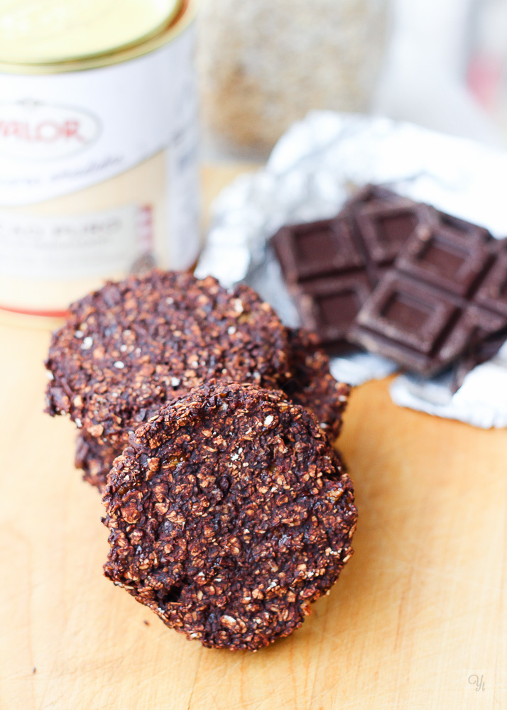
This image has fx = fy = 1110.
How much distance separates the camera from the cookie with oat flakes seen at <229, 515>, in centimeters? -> 30.7
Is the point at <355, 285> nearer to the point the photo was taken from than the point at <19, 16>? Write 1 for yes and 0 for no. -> 0
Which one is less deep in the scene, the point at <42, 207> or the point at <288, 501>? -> point at <288, 501>
